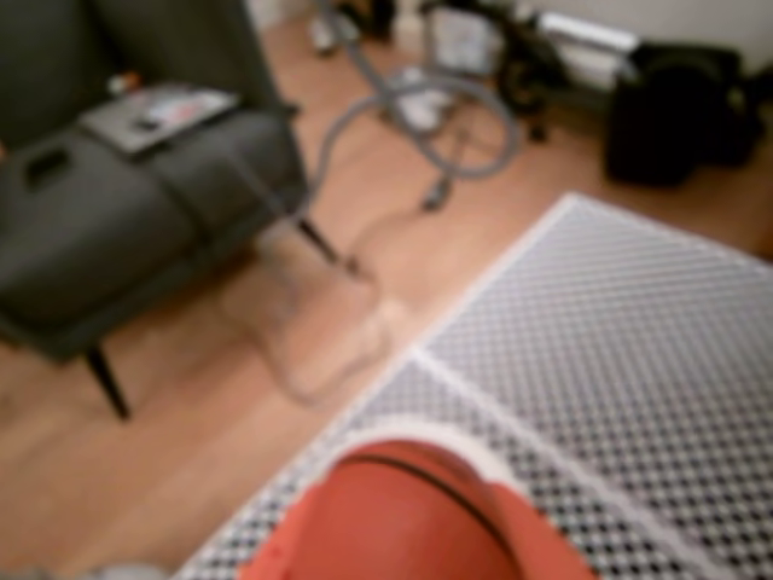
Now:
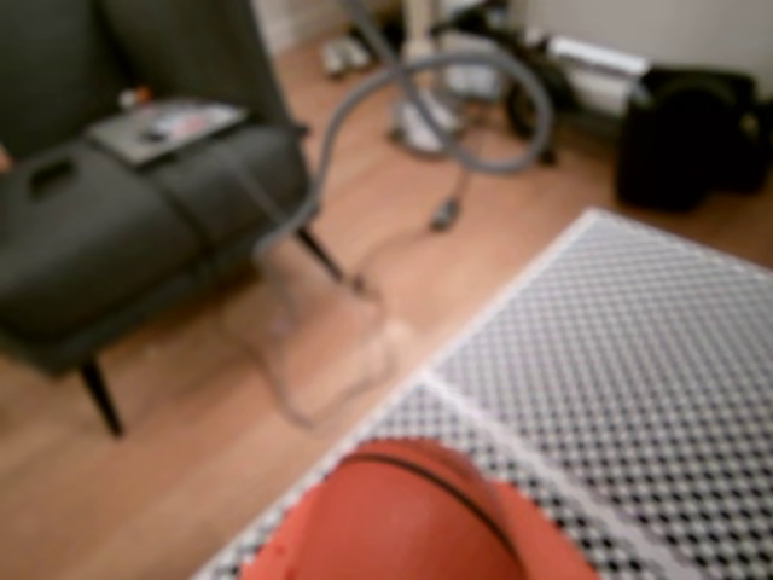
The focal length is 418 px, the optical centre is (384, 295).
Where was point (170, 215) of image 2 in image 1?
[167, 203]
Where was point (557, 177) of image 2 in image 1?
[547, 153]
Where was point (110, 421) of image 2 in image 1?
[117, 405]
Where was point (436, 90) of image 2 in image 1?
[427, 66]
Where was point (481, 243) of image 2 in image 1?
[473, 222]
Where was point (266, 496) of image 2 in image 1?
[271, 470]
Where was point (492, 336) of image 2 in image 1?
[477, 315]
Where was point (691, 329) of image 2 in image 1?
[658, 305]
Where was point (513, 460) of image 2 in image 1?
[495, 426]
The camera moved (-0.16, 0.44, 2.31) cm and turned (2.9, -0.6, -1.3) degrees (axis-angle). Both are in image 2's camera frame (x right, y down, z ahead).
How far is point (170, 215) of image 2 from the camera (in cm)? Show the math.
In image 1: (167, 203)
Lens distortion: small
Corrected for the turn = (167, 203) rotated by (-2.9, 0.6, 1.3) degrees = (177, 221)
Shift in x = 177 − 170 = 7 px, too small to triangulate
Depth ≈ 69.9 cm
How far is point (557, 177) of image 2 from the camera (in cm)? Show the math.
In image 1: (547, 153)
Lens distortion: small
Corrected for the turn = (547, 153) rotated by (-2.9, 0.6, 1.3) degrees = (552, 179)
Shift in x = 552 − 557 = -5 px, too small to triangulate
Depth ≈ 111.1 cm
